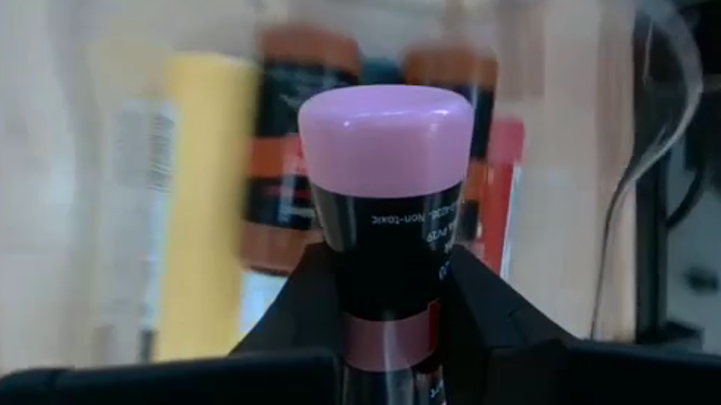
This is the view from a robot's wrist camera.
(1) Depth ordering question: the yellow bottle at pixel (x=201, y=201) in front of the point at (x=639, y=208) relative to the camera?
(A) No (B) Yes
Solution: (B) Yes
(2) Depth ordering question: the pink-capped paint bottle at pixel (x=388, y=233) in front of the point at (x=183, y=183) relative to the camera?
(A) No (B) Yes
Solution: (B) Yes
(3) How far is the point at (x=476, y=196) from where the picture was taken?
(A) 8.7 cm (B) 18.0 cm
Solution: (B) 18.0 cm
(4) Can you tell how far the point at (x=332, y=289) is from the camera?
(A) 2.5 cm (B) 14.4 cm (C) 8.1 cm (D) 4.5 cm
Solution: (C) 8.1 cm
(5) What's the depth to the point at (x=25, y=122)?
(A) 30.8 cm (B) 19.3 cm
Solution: (B) 19.3 cm
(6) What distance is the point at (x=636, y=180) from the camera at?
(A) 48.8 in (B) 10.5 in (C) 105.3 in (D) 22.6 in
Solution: (B) 10.5 in
